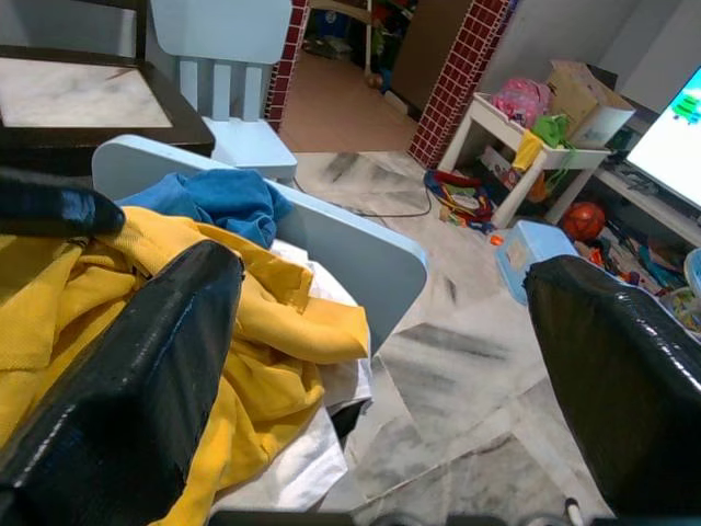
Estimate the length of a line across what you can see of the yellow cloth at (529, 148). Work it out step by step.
Real size ~ 14.5 cm
Endpoints: (521, 171), (535, 134)
Size in pixels = sqrt((535 - 521)**2 + (171 - 134)**2) = 40 px
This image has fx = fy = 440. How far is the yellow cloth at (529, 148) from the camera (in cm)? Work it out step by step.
Distance from the camera = focal length * real size / size in pixels = 440 * 14.5 / 40 = 159.5 cm
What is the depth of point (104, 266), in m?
0.231
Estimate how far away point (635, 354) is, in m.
0.066
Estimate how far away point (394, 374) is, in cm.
114.6
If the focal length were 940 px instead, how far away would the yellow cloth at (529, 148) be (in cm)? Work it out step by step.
Distance from the camera = focal length * real size / size in pixels = 940 * 14.5 / 40 = 340.8 cm
